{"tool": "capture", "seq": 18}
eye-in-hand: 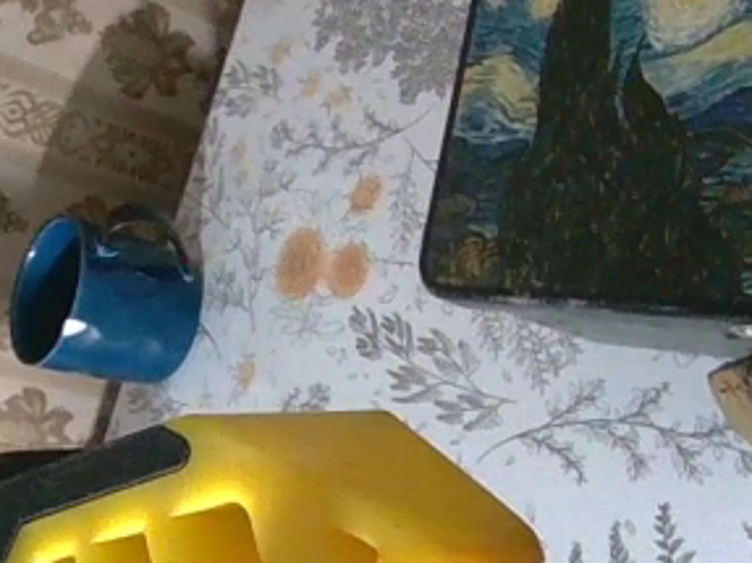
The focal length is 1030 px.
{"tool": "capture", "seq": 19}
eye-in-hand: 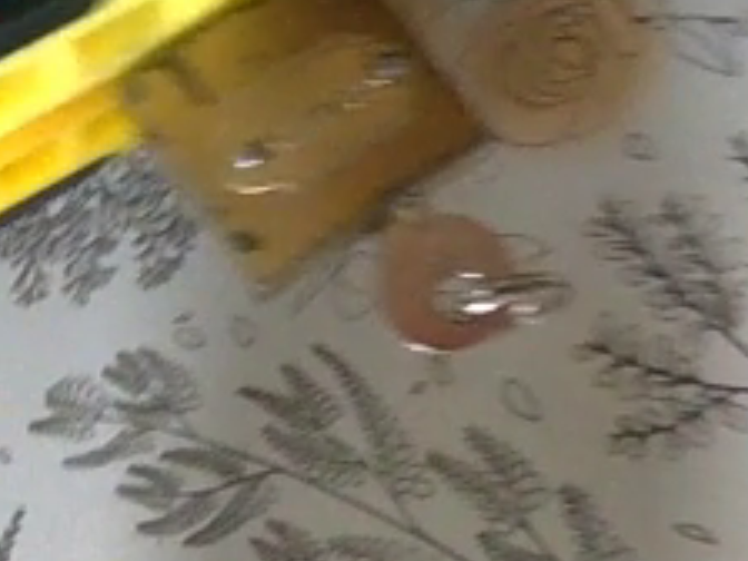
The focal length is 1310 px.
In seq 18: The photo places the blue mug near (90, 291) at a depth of 55.6 cm.
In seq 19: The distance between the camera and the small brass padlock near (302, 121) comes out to 13.1 cm.
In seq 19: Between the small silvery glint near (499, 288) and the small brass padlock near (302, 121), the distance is 5.4 cm.
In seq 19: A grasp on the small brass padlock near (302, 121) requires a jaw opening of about 2.8 cm.
